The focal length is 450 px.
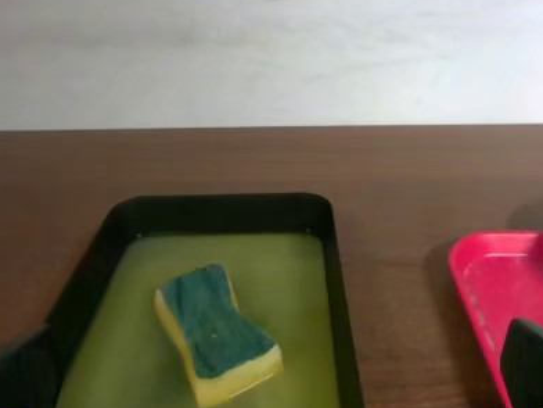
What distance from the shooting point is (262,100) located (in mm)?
602

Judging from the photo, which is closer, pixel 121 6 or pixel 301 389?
pixel 301 389

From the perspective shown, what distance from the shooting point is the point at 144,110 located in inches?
24.39

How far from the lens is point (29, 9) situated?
554 millimetres

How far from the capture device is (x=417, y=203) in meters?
0.442

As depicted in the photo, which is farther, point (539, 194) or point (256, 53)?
point (256, 53)

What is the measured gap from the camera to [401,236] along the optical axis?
39.8 cm

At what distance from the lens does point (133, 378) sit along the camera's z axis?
0.285m

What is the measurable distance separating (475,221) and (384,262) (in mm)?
111

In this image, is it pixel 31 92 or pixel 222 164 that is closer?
pixel 222 164

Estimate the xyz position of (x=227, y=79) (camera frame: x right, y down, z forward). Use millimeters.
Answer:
(-57, -163, 589)

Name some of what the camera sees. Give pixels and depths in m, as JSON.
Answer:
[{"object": "sponge", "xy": [215, 333], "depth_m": 0.281}]

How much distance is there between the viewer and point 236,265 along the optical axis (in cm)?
37.0

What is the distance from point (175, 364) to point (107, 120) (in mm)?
436

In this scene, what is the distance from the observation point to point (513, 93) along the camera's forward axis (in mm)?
576

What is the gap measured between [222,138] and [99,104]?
0.589 ft

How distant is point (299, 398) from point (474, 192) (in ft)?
0.972

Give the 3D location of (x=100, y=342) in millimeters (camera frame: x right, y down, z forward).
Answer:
(-116, 93, 310)
